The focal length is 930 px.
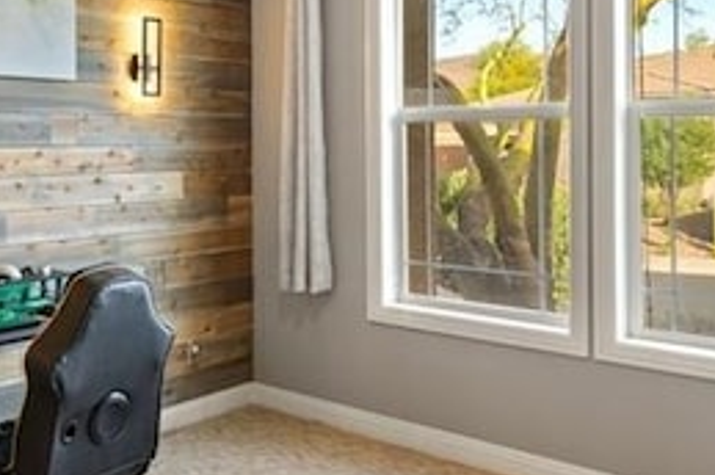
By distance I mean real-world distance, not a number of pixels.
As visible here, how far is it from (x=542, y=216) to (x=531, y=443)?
937 millimetres

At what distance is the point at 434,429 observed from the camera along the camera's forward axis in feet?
14.3

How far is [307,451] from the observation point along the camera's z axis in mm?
4305

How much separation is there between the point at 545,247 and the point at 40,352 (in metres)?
2.32

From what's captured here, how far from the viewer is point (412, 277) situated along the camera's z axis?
4551 mm

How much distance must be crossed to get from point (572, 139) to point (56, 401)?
232cm

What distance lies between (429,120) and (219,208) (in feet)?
3.85

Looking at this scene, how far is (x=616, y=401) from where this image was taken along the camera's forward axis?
3871 mm

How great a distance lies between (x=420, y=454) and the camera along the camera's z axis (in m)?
4.35

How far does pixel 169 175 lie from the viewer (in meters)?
4.46

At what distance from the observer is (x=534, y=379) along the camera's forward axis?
160 inches

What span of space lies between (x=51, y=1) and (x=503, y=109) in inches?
79.6

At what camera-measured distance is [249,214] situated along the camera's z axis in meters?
4.96

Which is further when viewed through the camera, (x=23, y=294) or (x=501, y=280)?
(x=501, y=280)

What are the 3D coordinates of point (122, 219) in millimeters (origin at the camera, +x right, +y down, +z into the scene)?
(-1099, -81, 4231)

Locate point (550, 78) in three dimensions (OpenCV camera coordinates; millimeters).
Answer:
(796, -679, 4052)

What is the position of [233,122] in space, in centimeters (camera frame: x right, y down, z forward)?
(-66, -60, 481)

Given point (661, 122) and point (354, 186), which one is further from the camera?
point (354, 186)

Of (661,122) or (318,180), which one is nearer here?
(661,122)

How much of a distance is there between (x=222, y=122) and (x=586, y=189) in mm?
1856

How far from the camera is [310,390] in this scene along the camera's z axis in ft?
15.8
